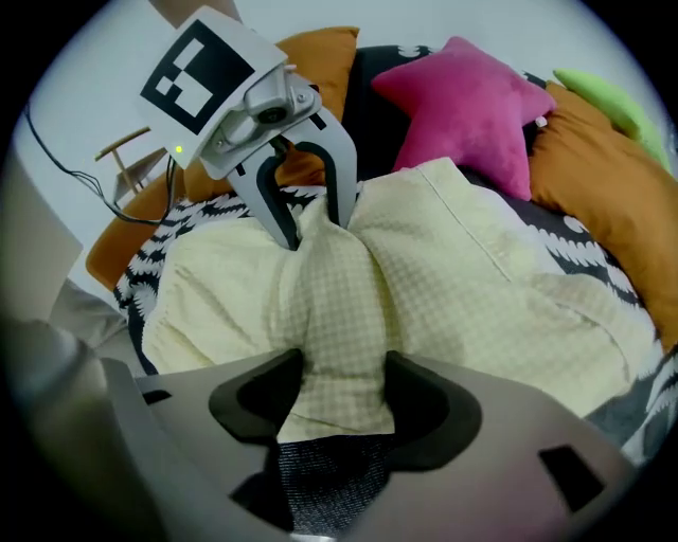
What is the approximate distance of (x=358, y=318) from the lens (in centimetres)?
9.8

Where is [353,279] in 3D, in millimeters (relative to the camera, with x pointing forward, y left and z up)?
(107, -9, -4)

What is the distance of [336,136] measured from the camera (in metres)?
0.10

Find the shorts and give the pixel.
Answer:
[477, 286]

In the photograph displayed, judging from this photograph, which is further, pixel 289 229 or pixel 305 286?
pixel 289 229

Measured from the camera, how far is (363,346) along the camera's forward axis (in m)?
0.09

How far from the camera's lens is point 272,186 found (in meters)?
0.13

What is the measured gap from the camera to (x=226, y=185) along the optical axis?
0.943 ft

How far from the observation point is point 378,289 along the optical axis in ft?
0.34

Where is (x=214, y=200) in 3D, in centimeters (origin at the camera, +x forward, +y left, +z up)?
(30.0, 29.5, 17.4)

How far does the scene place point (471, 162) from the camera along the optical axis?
0.584 feet

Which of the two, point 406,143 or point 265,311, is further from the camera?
point 406,143

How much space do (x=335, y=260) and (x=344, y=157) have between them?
8.7 cm

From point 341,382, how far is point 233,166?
176mm

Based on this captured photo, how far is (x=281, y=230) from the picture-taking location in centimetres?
14.4

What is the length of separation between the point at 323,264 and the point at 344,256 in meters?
0.02

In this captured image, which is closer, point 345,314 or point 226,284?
point 345,314

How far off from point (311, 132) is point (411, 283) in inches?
5.36
